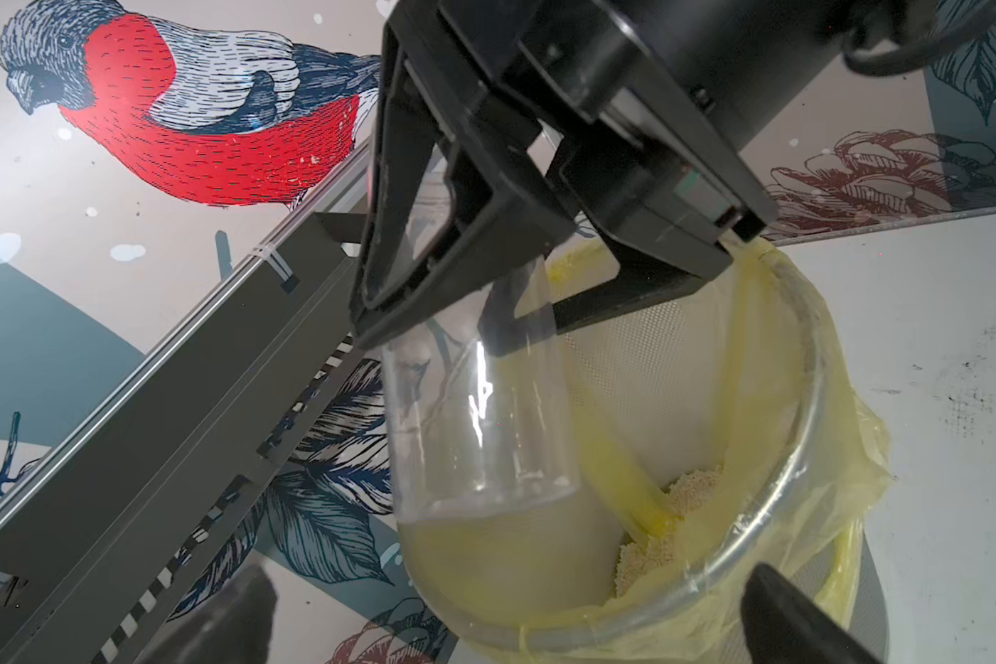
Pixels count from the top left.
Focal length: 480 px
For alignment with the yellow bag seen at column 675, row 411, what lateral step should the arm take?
right by 158 mm

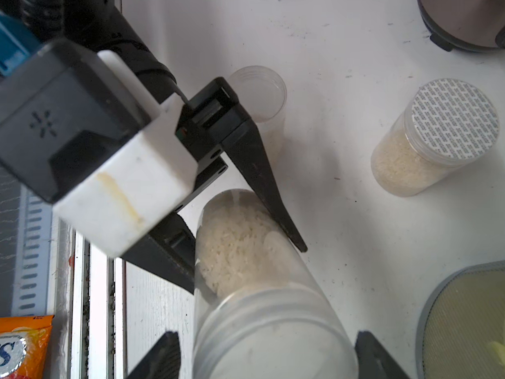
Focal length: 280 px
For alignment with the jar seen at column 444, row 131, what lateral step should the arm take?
right by 167 mm

